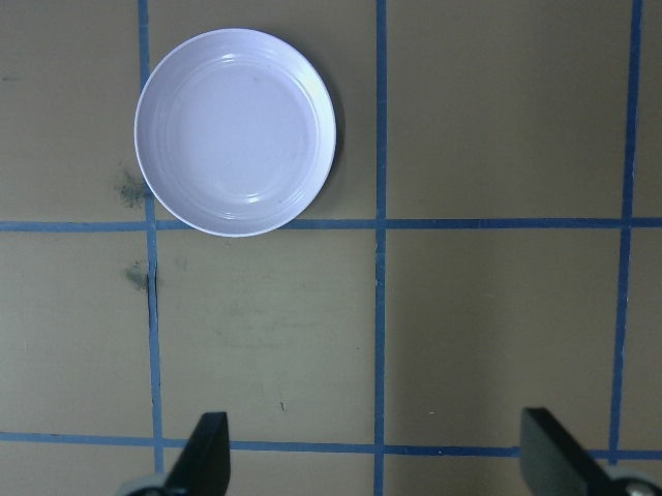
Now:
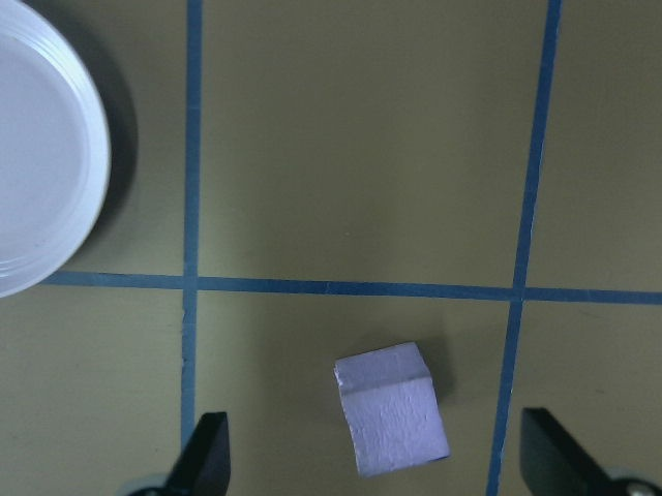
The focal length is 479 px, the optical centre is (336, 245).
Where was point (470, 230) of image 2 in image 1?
[584, 175]
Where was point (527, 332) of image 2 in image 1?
[635, 252]
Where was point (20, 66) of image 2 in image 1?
[272, 84]
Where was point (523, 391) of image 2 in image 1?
[636, 300]
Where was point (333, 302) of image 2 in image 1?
[483, 234]
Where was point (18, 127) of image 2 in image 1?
[269, 124]
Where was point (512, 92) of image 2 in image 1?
[609, 73]
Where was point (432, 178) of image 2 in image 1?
[553, 138]
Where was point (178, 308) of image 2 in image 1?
[372, 242]
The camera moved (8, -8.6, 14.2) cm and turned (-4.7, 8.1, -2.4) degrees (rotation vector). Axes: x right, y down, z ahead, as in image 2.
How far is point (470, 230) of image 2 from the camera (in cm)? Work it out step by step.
Same point in image 1: (584, 175)
Lens distortion: small
With the camera's turn undone = (584, 175) rotated by (4.7, -8.1, 2.4) degrees = (510, 148)
Shift in y = 148 − 230 = -82 px
Pixels from centre = 148 − 245 = -97 px
Depth = (focal length × move down − pixels from centre × move ahead) / shift = (479 × (-8.6) − (-97) × 14.2) / (-82) = (-4119.4 − (-1377.4)) / (-82) = -2742 / (-82) = 33.4 cm
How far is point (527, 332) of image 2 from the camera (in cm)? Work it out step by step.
Same point in image 1: (635, 252)
Lens distortion: small
With the camera's turn undone = (635, 252) rotated by (4.7, -8.1, 2.4) degrees = (549, 224)
Shift in y = 224 − 332 = -108 px
Pixels from centre = 224 − 245 = -21 px
Depth = (focal length × move down − pixels from centre × move ahead) / shift = (479 × (-8.6) − (-21) × 14.2) / (-108) = (-4119.4 − (-298.2)) / (-108) = -3821.2 / (-108) = 35.4 cm
